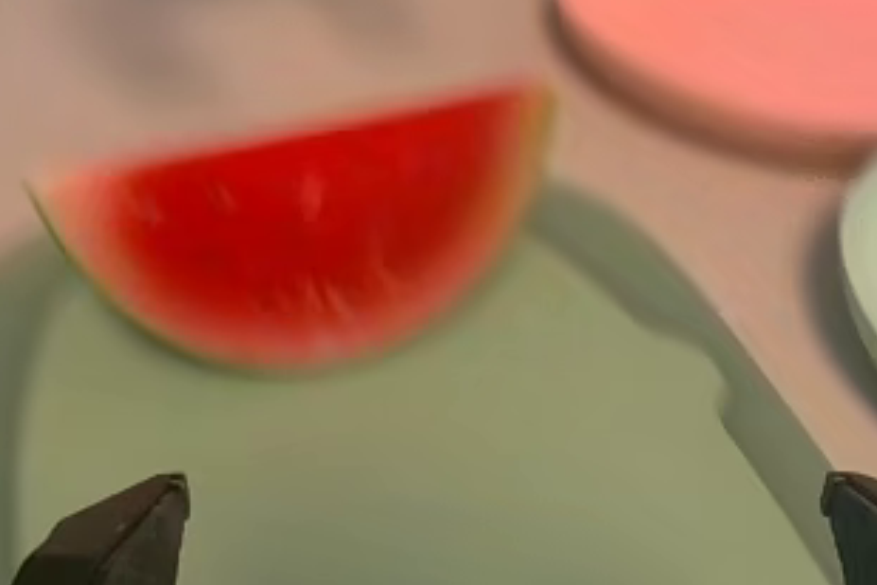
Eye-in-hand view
length (the wedge):
11 cm
gripper opening for the wedge:
6 cm
